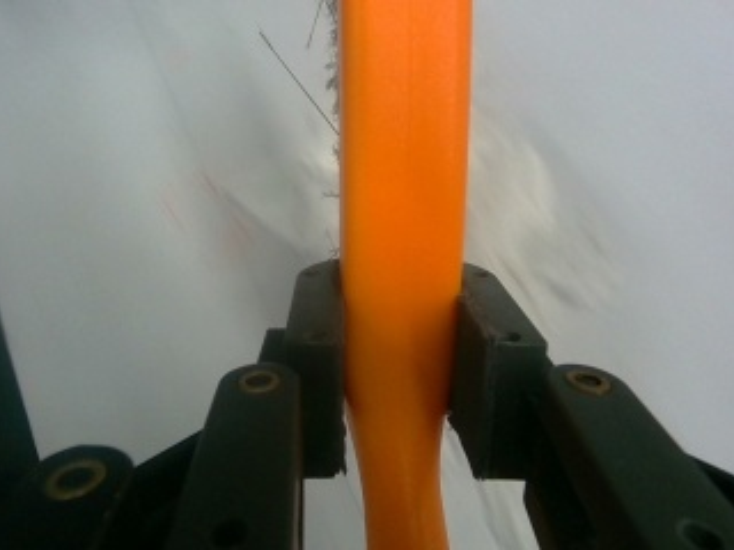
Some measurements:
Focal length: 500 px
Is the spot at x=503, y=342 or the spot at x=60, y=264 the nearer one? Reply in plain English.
Looks like the spot at x=503, y=342.
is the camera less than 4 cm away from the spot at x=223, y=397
No.
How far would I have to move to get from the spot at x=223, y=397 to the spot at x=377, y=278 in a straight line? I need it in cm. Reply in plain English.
That's roughly 3.4 cm.
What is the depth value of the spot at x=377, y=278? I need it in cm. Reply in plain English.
8.8 cm from the camera.
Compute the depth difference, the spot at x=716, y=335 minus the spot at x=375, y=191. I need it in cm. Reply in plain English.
Around 13.2 cm, I think.
